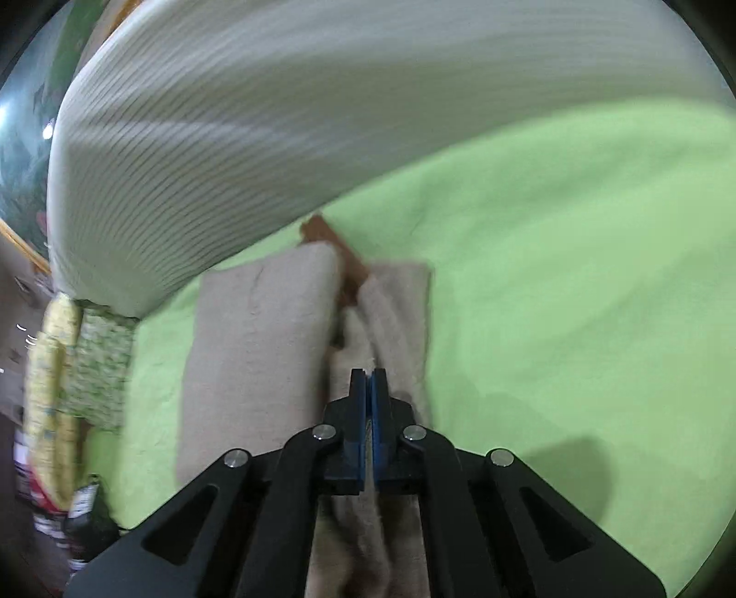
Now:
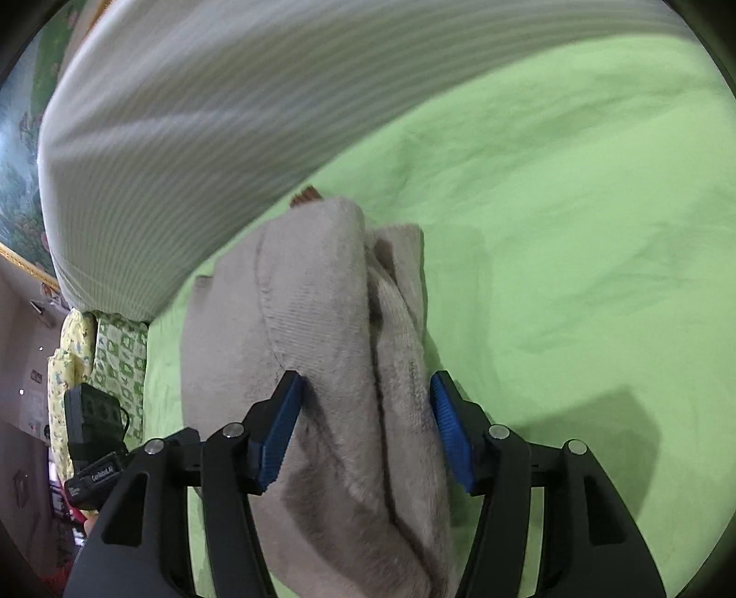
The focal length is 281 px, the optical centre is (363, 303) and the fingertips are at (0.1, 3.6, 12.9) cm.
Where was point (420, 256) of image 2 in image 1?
[427, 292]
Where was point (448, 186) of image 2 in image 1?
[460, 229]
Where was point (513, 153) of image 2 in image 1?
[521, 205]
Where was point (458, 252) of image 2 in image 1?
[462, 290]
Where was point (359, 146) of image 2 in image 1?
[381, 181]
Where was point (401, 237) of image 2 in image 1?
[411, 273]
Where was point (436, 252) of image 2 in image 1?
[442, 289]
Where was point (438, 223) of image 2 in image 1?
[448, 262]
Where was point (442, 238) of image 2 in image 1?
[449, 276]
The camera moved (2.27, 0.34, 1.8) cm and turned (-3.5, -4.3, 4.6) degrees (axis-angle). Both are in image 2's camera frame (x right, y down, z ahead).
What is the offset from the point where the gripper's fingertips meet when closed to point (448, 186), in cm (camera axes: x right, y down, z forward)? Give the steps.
Match in image 1: (460, 229)
Lens distortion: small
With the camera's turn undone = (460, 229) rotated by (3.5, 4.3, -4.6) degrees = (479, 199)
Shift in x = 479 - 448 = 31 px
Pixels from centre = 479 - 363 = 116 px
Depth = (focal length × move right - pixels from centre × move ahead) / shift = (281 × 2.27 - 116 × 1.8) / 31 = (637.87 - 208.8) / 31 = 429.07 / 31 = 13.8 cm
Right of the camera ≈ 4.6 cm
Down from the camera ≈ -6.4 cm
Offset = (right, down, depth) - fingertips = (4.6, -6.4, 13.8) - (0.1, 3.6, 12.9) = (4.5, -10.0, 0.9) cm
Is that point where the fingertips would close? no
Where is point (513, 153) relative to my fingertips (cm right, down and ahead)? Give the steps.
Match in image 1: (521, 205)
Lens distortion: too large to triangulate
Estimated depth ≈ 12.3 cm
Right of the camera ≈ 8.3 cm
Down from the camera ≈ -8.3 cm
Offset = (right, down, depth) - fingertips = (8.3, -8.3, 12.3) - (0.1, 3.6, 12.9) = (8.2, -11.9, -0.6) cm
Is that point where the fingertips would close? no
